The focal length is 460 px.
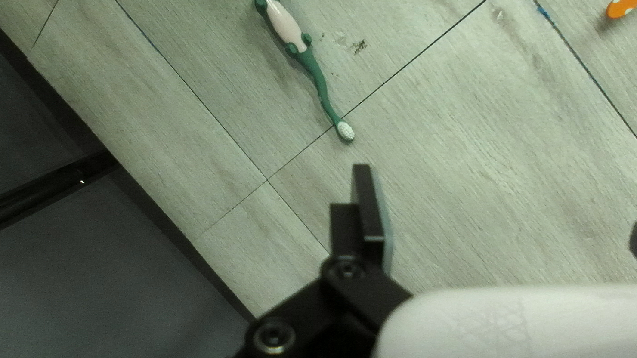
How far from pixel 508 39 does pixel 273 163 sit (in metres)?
0.26

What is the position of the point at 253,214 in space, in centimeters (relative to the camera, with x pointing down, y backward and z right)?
(4.2, -54.6, -7.7)

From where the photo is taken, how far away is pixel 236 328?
24.51 inches

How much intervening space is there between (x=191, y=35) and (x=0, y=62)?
0.32m

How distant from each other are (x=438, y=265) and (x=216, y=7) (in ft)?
1.14

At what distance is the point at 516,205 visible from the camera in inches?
16.95

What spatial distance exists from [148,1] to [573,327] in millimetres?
512

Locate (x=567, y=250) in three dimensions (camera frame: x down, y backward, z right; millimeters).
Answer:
(67, -430, 231)

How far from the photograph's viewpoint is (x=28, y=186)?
56.7 centimetres

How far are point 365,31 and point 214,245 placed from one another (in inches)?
12.84

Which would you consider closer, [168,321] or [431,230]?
[431,230]

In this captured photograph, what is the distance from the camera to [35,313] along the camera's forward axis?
0.49 meters

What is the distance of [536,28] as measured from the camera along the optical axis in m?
0.37

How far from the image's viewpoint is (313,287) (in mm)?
108

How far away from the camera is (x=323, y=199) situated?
0.50 metres

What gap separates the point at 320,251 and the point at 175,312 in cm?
21.2

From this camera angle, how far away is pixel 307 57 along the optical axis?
43.7 cm

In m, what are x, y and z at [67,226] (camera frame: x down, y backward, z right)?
(0.058, -0.560, -0.303)

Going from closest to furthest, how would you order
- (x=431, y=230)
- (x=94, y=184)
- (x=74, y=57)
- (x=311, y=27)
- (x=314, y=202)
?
(x=311, y=27), (x=431, y=230), (x=314, y=202), (x=74, y=57), (x=94, y=184)

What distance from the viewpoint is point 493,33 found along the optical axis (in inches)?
15.05

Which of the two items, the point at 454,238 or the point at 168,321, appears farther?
the point at 168,321

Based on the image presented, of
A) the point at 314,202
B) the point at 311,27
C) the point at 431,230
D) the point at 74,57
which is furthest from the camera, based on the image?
the point at 74,57

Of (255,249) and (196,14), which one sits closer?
(196,14)
